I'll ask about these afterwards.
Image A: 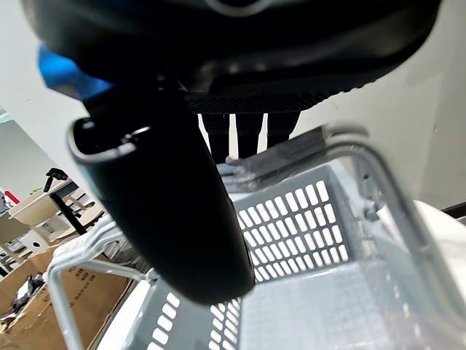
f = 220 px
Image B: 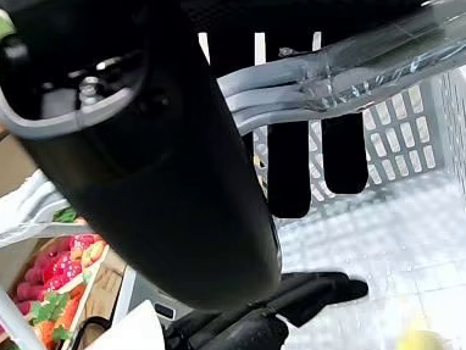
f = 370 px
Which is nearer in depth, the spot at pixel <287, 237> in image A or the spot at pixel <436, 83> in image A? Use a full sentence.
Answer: Looking at the spot at pixel <287, 237> in image A and the spot at pixel <436, 83> in image A, the camera sits closer to the spot at pixel <287, 237> in image A.
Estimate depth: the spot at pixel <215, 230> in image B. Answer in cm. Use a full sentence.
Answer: The range from the camera to the spot at pixel <215, 230> in image B is 6.6 centimeters.
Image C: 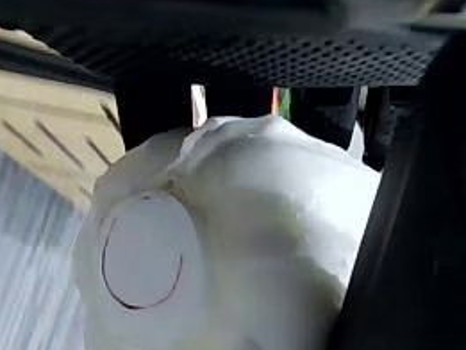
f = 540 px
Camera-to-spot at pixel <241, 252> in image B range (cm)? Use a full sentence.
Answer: Relative to the camera, the spot at pixel <241, 252> in image B sits at a depth of 7.0 centimeters.
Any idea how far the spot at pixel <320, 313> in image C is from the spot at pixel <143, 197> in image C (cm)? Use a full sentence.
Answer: The straight-line distance between the spot at pixel <320, 313> in image C and the spot at pixel <143, 197> in image C is 3.9 centimeters.
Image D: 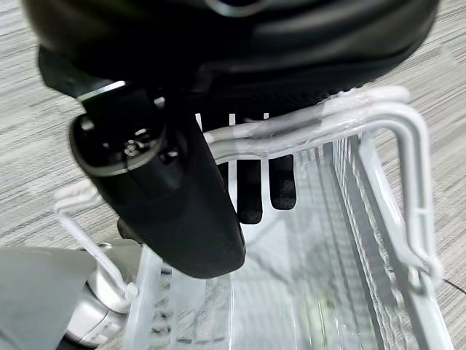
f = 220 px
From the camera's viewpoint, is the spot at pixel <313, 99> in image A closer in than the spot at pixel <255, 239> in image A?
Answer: yes
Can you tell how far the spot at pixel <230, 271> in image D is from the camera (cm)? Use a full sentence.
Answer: The spot at pixel <230, 271> in image D has a depth from the camera of 8.6 centimeters.
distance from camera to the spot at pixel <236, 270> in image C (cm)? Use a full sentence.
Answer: The distance between the lens and the spot at pixel <236, 270> in image C is 8.8 centimeters.
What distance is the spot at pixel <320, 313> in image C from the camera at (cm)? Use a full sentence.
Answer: The range from the camera to the spot at pixel <320, 313> in image C is 8.2 centimeters.
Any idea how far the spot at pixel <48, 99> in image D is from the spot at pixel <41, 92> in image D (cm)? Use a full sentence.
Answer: The actual distance between the spot at pixel <48, 99> in image D and the spot at pixel <41, 92> in image D is close to 3.3 centimeters.
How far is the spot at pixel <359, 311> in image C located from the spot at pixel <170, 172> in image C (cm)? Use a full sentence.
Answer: From the spot at pixel <359, 311> in image C to the spot at pixel <170, 172> in image C it is 5.3 centimeters.
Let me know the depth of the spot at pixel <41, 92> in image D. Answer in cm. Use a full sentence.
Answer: The estimated depth of the spot at pixel <41, 92> in image D from the camera is 70.9 centimeters.
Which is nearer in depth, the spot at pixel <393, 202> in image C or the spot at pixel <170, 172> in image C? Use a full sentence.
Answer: Looking at the spot at pixel <393, 202> in image C and the spot at pixel <170, 172> in image C, the camera sits closer to the spot at pixel <393, 202> in image C.
